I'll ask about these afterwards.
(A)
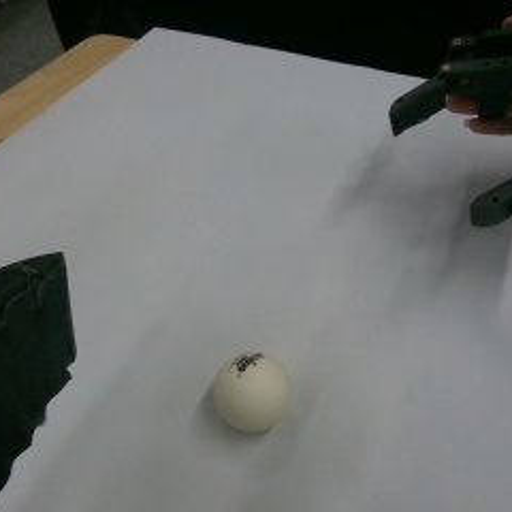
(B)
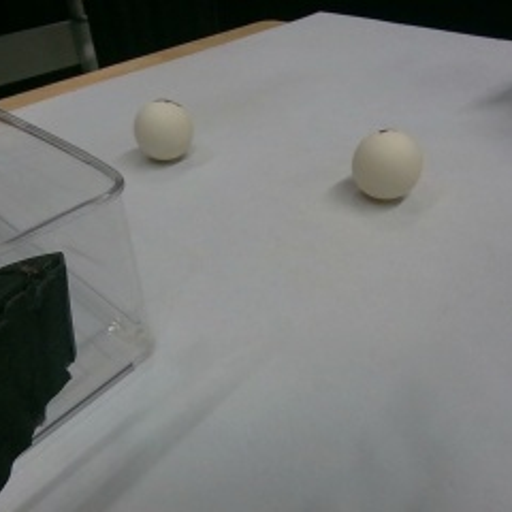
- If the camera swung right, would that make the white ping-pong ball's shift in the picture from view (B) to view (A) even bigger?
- yes
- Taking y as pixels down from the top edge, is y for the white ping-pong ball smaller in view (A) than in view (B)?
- no
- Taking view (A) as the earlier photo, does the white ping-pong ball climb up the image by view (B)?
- yes
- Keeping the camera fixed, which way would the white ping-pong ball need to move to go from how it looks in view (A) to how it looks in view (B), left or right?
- right
